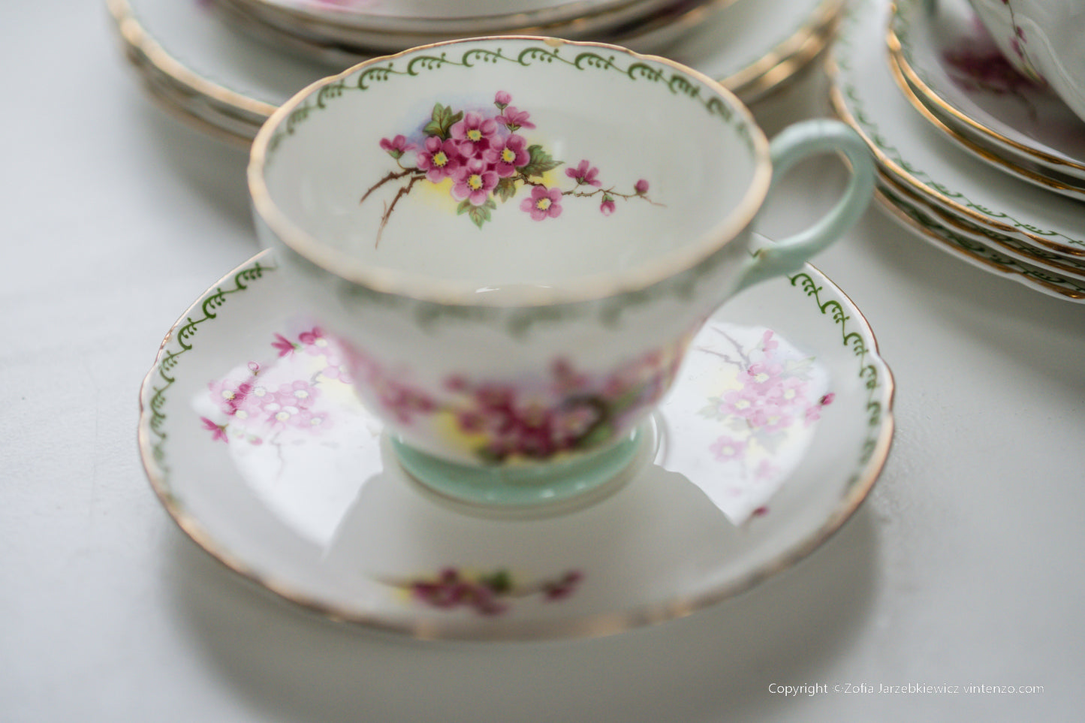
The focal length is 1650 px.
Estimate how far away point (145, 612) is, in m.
0.289
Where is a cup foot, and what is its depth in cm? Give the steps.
Position in the image: (528, 480)
Opposite edges: (418, 486), (650, 458)
Size in the image = √((650 - 418)² + (486 - 458)²) = 234 px
True size ≈ 4.2 cm
Distance = focal length · true size / size in the image = 1650 · 4.2 / 234 = 29.6 cm
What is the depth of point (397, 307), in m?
0.259
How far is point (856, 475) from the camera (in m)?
0.286
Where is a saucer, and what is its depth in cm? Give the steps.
Position in the image: (513, 577)
Opposite edges: (150, 474), (882, 464)
Size in the image = √((882 - 150)² + (474 - 464)²) = 732 px
True size ≈ 13.1 cm
Distance = focal length · true size / size in the image = 1650 · 13.1 / 732 = 29.5 cm
